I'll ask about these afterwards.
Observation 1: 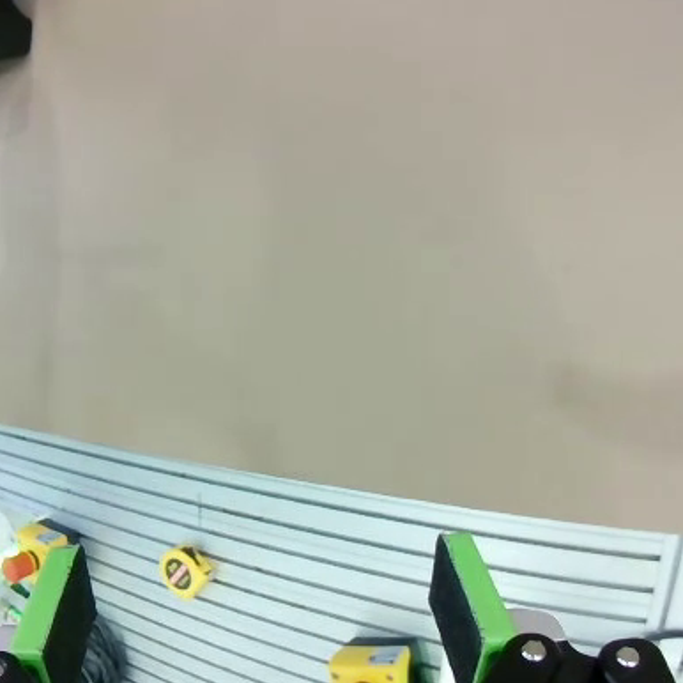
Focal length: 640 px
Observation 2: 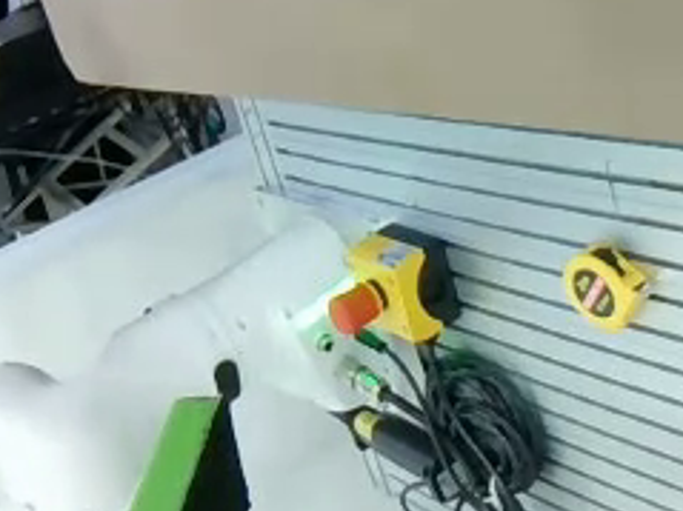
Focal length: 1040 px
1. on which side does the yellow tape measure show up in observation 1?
left
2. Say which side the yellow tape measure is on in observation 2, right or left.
right
